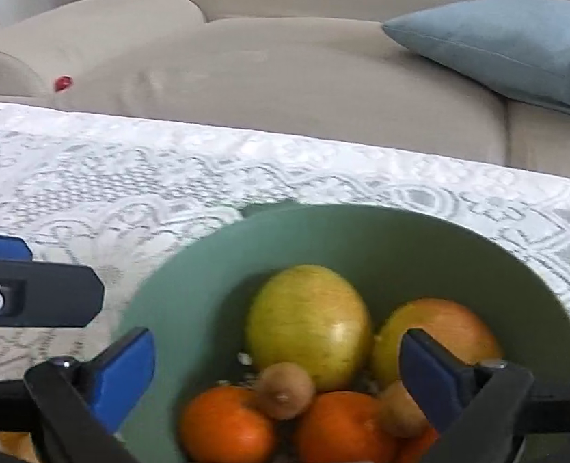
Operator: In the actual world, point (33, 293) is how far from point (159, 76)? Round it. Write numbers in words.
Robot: Sixty-nine centimetres
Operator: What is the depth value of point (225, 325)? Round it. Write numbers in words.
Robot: Twenty-seven centimetres
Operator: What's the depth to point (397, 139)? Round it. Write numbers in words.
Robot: Fifty-six centimetres
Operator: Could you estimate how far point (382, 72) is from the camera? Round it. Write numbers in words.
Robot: Seventy-one centimetres
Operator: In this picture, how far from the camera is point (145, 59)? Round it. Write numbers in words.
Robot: Eighty-six centimetres
